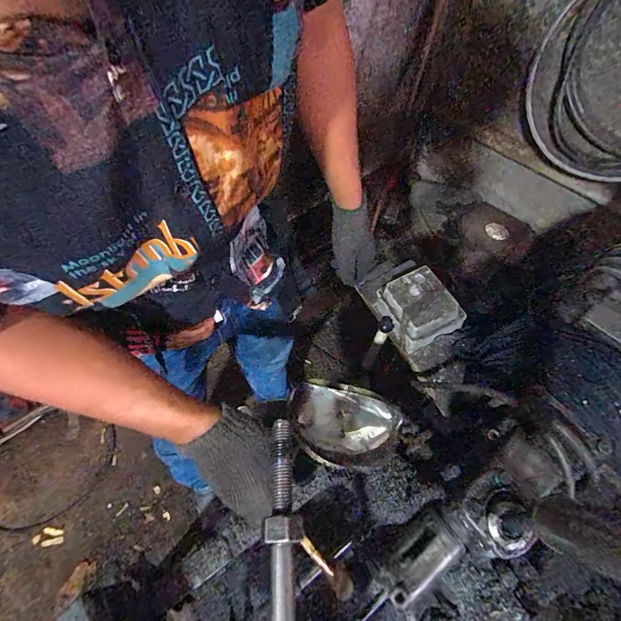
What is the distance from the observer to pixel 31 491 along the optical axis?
3.814ft

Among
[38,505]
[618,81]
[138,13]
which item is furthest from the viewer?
[38,505]

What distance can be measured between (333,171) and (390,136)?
4.417ft

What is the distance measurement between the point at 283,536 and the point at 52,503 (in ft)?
4.073

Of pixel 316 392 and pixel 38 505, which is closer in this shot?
pixel 316 392

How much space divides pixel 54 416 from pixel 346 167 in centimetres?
129.2

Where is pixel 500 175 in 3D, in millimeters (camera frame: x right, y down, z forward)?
(733, -520, 1445)

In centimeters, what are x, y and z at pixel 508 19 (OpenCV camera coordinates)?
(62.4, -91.6, 118.5)

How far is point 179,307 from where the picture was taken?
436mm

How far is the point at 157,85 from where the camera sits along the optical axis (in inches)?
7.82

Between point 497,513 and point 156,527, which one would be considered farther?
point 156,527

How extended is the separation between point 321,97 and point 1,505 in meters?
1.461

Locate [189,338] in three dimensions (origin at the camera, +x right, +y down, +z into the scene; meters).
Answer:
(-0.158, 0.036, 0.488)

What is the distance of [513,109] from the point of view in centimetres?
122.6

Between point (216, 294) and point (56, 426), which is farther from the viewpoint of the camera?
point (56, 426)

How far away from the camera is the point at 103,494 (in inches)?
45.21

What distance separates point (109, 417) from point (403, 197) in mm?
1577

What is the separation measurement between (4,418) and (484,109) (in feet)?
6.360

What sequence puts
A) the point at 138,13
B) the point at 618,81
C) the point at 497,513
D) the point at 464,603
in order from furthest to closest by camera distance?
the point at 618,81, the point at 464,603, the point at 497,513, the point at 138,13

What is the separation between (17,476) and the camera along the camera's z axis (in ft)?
3.863

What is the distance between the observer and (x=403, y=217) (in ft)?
5.433

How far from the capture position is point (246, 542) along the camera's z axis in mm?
532

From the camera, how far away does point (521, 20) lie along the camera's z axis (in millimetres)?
1140
